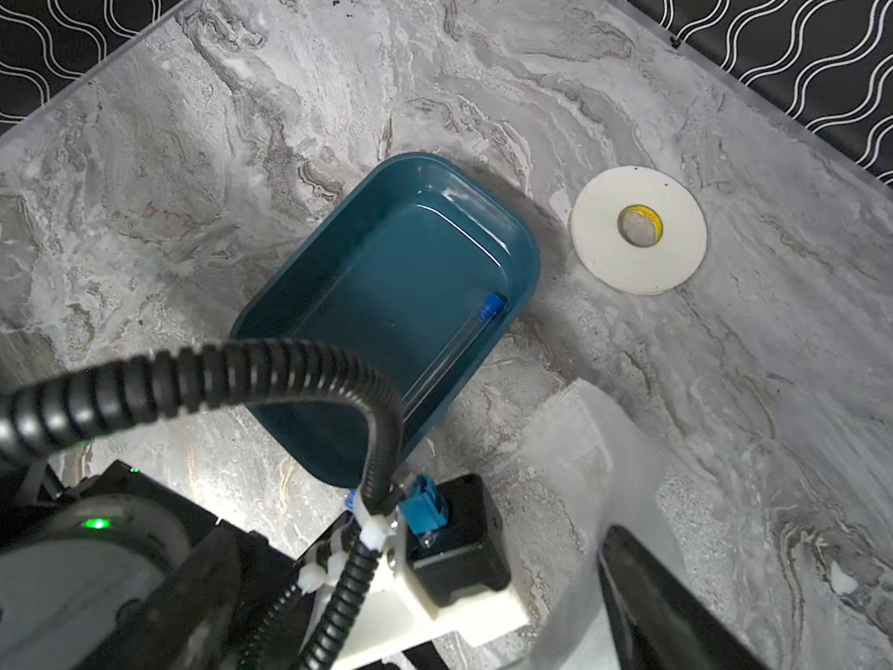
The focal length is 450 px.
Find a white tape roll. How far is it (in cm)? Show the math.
Location: (634, 206)
Opposite edges: (583, 189), (693, 271)
Apparent size = sqrt((693 - 583)^2 + (271 - 189)^2) = 137 px
Physical size ≈ 12.2 cm
Distance from the camera = focal length * physical size / apparent size = 450 * 12.2 / 137 = 40.1 cm
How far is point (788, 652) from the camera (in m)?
0.335
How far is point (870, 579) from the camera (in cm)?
34.7
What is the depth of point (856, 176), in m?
0.439
